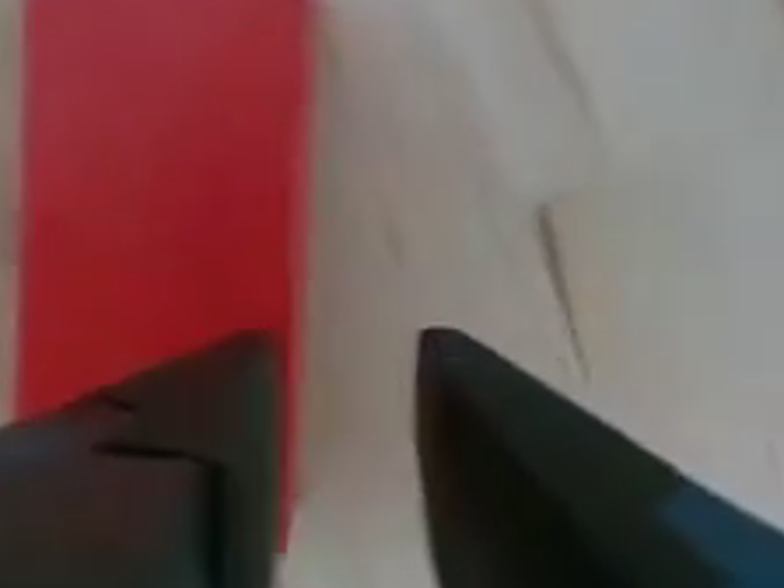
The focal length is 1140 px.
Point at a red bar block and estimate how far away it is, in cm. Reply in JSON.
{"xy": [159, 194], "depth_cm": 10.3}
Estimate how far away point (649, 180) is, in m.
0.126
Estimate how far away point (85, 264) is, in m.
0.104
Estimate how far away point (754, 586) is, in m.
0.060
